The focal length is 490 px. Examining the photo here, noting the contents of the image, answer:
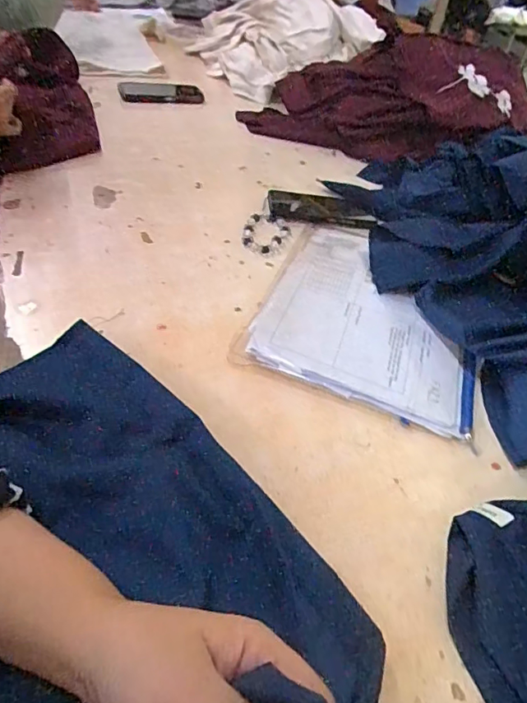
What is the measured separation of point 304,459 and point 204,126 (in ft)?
2.543

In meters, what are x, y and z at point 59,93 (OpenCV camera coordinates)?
(-0.351, -0.445, 0.834)

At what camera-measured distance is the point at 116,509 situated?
1.186ft

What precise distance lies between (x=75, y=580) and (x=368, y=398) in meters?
0.305

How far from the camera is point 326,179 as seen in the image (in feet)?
2.754

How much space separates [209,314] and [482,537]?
0.340 meters

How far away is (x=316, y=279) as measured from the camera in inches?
23.55

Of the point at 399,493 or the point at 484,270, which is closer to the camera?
the point at 399,493

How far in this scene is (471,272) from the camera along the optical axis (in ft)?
1.885

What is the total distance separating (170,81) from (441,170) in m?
0.644

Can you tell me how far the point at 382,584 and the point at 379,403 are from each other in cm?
16.4

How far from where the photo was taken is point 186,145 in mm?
866

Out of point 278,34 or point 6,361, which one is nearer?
point 6,361

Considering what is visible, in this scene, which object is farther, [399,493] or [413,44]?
[413,44]

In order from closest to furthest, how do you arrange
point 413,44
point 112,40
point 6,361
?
point 6,361, point 413,44, point 112,40

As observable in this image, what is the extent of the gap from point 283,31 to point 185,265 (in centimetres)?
96.1

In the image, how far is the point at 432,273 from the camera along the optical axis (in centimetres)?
59.0

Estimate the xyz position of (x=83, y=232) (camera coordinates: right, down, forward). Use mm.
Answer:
(-233, -154, 633)

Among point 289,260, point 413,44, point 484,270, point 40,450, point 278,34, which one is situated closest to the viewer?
point 40,450

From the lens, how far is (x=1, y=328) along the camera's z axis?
19.77 inches

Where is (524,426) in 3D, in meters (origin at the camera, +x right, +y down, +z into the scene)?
(0.246, 0.071, 0.459)

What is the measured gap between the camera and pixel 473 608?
34.4 centimetres

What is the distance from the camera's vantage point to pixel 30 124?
708 mm
